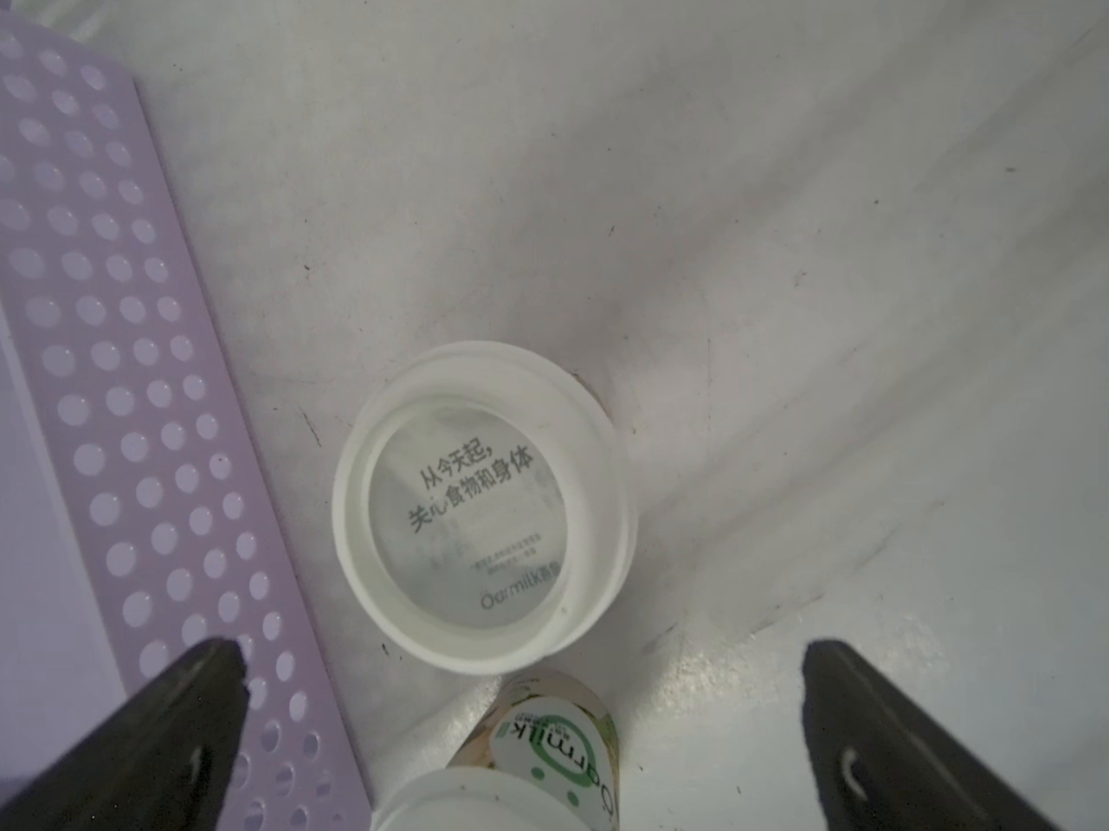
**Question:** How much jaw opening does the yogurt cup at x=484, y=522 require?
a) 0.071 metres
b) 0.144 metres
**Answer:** a

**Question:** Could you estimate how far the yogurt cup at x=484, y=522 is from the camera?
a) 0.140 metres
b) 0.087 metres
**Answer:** a

